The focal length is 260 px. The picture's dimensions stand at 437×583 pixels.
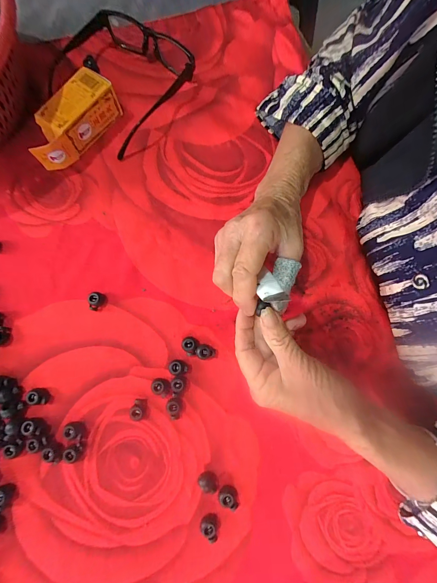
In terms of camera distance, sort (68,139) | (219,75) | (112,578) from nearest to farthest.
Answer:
1. (112,578)
2. (68,139)
3. (219,75)

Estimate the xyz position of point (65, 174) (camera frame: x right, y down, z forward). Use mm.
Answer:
(-179, -137, 306)

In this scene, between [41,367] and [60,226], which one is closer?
[41,367]

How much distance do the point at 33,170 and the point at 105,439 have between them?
308 mm

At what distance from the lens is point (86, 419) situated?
258mm

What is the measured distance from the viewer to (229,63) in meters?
0.327

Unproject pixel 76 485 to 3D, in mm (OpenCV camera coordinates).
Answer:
(-134, 183, 246)

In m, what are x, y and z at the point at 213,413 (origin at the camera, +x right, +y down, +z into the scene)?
(-0.005, 0.122, 0.263)

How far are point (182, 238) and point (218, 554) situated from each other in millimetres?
304

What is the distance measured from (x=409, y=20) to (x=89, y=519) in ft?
1.571

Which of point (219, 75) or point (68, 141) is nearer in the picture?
point (68, 141)

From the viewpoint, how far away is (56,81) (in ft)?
1.039

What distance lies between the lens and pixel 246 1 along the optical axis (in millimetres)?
343

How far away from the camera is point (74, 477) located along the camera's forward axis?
0.812ft

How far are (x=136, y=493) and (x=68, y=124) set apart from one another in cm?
37.3

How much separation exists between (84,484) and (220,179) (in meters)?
0.343

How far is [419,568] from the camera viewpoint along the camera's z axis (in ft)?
0.772

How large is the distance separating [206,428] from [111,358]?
0.119 meters

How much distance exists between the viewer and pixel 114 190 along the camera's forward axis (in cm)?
30.0

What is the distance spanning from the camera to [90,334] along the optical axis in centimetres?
26.9

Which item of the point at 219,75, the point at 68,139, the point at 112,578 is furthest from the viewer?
the point at 219,75

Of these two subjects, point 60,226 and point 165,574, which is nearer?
point 165,574

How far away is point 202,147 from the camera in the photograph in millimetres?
311
